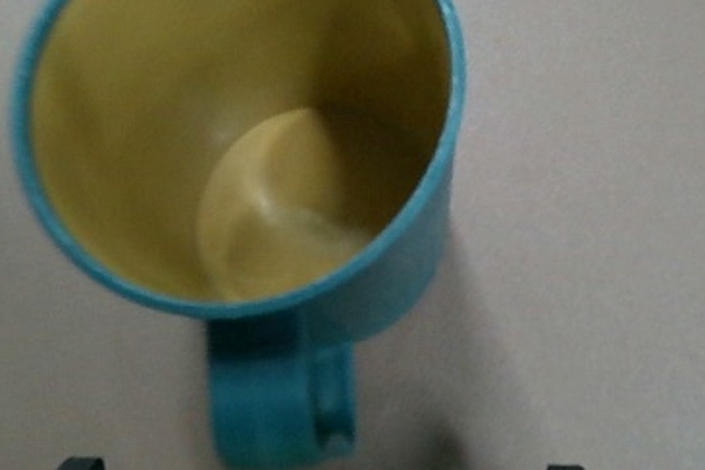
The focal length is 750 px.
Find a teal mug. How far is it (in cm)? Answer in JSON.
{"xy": [237, 93], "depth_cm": 20.5}
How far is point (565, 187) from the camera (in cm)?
21.8
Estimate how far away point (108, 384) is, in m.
0.214
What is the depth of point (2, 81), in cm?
24.4
